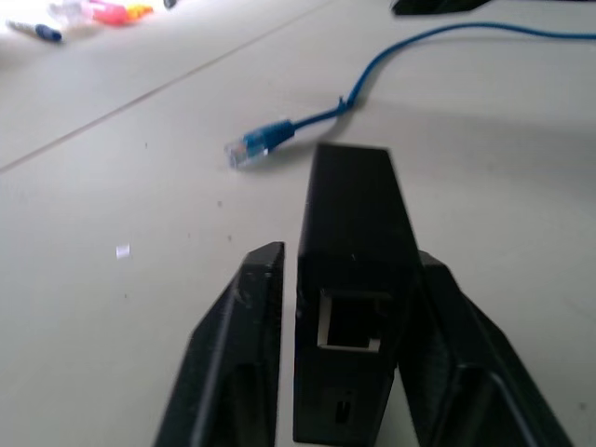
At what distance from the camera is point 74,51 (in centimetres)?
35.2

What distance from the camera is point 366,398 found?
0.082 metres

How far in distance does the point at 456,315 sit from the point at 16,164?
243 millimetres

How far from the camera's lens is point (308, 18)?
1.415 feet

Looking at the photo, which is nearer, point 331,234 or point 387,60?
point 331,234

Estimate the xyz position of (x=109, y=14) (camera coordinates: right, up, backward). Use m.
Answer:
(-0.215, 0.240, -0.415)

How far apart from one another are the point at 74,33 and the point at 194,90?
0.228 metres

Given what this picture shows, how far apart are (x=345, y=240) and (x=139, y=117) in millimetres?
220

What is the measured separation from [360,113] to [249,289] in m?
0.196

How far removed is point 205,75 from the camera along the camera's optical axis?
0.298 meters

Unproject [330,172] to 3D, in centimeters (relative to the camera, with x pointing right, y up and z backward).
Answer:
(0.8, 1.3, -9.5)

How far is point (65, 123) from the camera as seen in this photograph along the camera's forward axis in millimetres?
243

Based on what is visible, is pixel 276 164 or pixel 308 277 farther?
pixel 276 164

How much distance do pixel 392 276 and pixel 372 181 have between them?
0.033m

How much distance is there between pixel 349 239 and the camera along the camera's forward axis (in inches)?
2.86

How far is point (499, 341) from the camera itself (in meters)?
0.063

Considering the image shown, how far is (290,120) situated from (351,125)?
0.128 feet

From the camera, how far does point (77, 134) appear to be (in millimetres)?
232

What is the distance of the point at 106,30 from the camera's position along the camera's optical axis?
0.405 m

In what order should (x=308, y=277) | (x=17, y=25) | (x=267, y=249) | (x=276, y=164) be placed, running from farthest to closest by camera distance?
(x=17, y=25)
(x=276, y=164)
(x=267, y=249)
(x=308, y=277)

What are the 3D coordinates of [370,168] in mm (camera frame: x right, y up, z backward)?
(19, 15, -99)

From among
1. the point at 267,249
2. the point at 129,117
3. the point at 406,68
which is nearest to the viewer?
the point at 267,249

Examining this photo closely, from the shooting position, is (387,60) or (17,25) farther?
(17,25)
